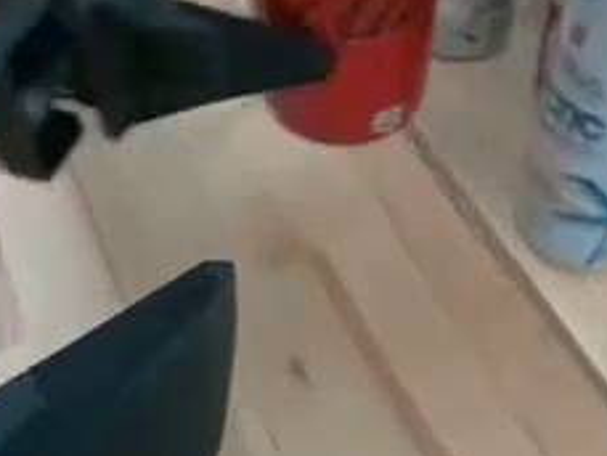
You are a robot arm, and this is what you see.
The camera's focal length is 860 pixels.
Comparing the spot at <467, 83> and the spot at <539, 224>, the more distant object is the spot at <467, 83>.
The estimated depth of the spot at <457, 364> from the camera is 49 centimeters.
In this image, the depth of the spot at <398, 263> is roughly 53 centimeters.
The 3D distance between the spot at <117, 285> and the spot at <398, 263> comes to 17 centimeters.
The photo places the spot at <433, 311> at a depth of 51 centimeters.
The depth of the spot at <117, 285> is 53 centimeters.
Along the camera's viewing axis, the spot at <367, 290> is 52 centimeters out.
Taking depth into account, the spot at <457, 364> and the spot at <433, 311> are 4 centimeters apart.
